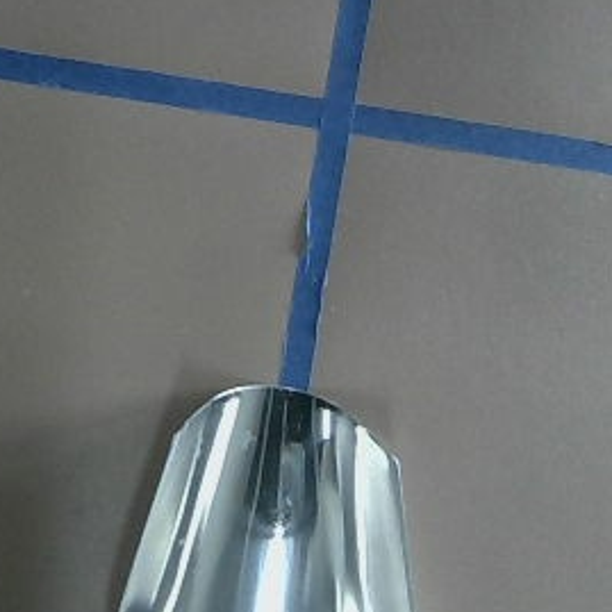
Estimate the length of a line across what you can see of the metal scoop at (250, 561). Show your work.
Real span ≈ 8.5 cm
Edge pixels: (135, 561), (406, 561)
Span in the image = 406 - 135 = 271 px
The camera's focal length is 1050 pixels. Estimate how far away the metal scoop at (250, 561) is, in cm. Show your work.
Distance from the camera = focal length · real span / span in the image = 1050 · 8.5 / 271 = 32.9 cm
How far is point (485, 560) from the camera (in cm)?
34.4
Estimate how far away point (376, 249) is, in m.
0.342
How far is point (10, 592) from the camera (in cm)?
33.6
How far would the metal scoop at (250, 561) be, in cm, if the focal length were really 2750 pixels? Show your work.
Distance from the camera = focal length · real span / span in the image = 2750 · 8.5 / 271 = 86.3 cm
